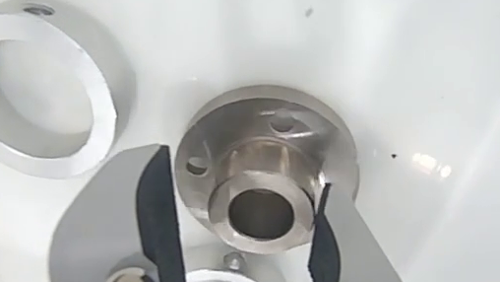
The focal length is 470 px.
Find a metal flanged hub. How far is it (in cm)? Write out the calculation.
Pixel: (265, 164)
Endpoints: (205, 225), (324, 104)
Apparent size = sqrt((324 - 205)^2 + (225 - 104)^2) = 170 px
Actual size: about 4.8 cm
Depth = focal length * actual size / apparent size = 470 * 4.8 / 170 = 13.3 cm
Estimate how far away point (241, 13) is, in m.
0.123
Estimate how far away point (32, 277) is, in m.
0.197
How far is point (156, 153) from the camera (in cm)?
12.2
